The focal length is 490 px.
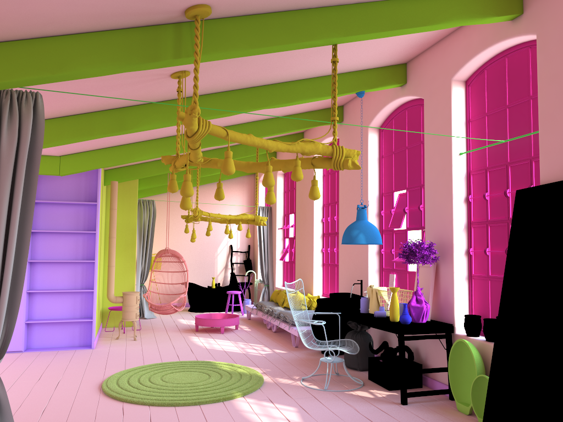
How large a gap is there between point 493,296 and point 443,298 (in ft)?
1.94

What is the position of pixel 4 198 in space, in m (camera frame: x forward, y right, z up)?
(3.42, -1.94, 0.13)

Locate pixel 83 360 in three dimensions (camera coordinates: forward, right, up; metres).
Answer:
(7.00, -2.85, -2.06)

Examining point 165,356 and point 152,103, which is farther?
point 165,356

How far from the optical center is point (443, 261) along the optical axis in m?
5.62

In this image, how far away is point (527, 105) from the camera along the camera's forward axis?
4785 mm

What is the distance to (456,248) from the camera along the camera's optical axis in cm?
548

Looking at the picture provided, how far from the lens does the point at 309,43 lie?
3.95 metres

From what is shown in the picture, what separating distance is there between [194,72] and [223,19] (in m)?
0.57

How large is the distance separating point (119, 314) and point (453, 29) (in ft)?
26.3

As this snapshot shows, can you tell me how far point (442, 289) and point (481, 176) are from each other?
1.35 metres

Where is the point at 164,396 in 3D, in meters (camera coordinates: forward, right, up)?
(5.11, -1.23, -1.89)

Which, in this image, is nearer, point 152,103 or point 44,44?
point 44,44

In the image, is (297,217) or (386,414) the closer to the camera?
(386,414)

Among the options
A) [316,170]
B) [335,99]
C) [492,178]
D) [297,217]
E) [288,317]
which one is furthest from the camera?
[297,217]

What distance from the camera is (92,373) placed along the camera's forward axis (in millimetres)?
6274

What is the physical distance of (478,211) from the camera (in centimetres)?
541

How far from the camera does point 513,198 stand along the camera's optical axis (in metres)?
4.91

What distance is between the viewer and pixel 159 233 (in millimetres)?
13476

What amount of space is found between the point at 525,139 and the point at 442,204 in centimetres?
121

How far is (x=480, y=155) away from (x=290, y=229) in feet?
23.6

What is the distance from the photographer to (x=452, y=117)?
5.58m

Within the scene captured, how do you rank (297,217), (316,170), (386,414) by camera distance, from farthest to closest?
(297,217)
(316,170)
(386,414)
